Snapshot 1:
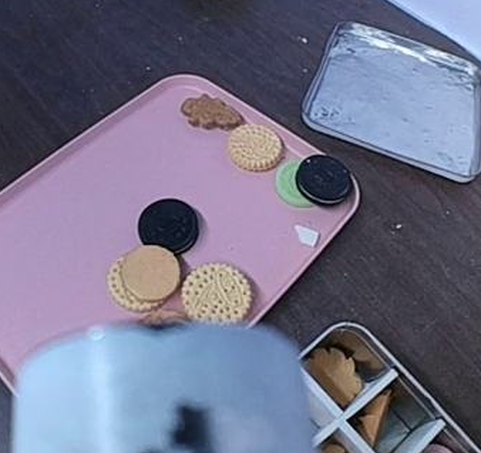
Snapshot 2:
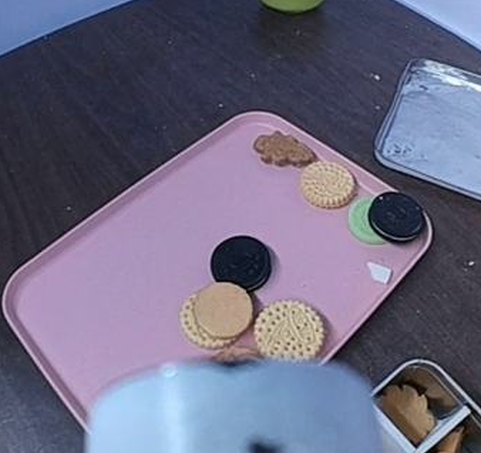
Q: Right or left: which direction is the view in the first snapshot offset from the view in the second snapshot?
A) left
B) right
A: B
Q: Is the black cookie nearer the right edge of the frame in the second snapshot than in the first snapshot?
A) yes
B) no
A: A
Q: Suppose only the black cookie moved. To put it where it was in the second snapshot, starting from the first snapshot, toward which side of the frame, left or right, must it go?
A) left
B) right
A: B
